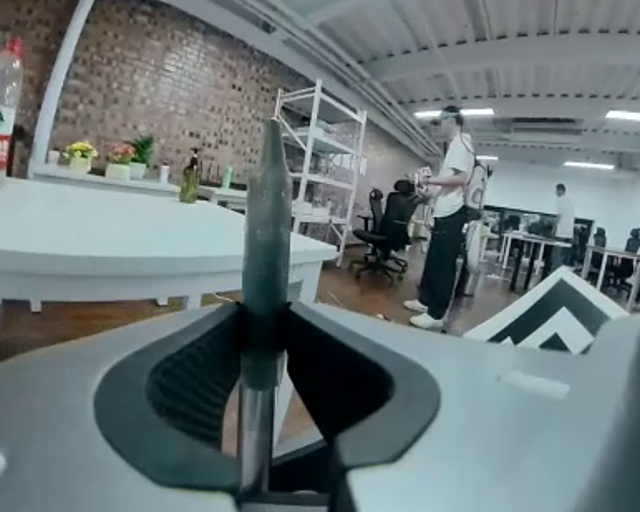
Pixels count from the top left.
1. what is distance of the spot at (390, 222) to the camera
2.92 m
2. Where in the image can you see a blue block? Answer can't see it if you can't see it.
can't see it
